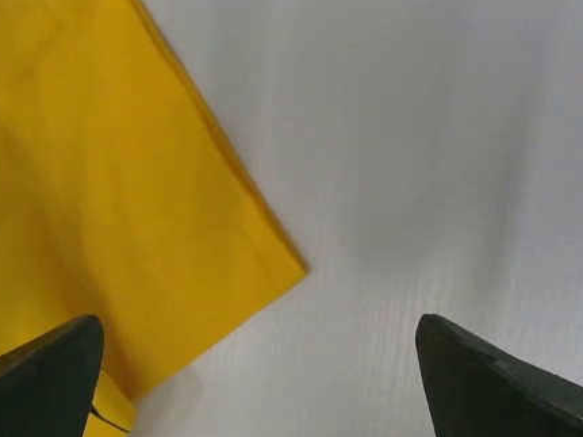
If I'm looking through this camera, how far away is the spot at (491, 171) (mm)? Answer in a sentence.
The camera sees the spot at (491, 171) at a depth of 233 millimeters.

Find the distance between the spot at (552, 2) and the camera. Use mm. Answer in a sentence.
Relative to the camera, the spot at (552, 2) sits at a depth of 220 millimeters.

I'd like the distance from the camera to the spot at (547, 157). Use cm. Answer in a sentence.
The spot at (547, 157) is at a depth of 22.4 centimeters.

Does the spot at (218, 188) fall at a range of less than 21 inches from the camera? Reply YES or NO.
YES

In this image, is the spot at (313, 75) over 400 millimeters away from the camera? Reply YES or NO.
NO

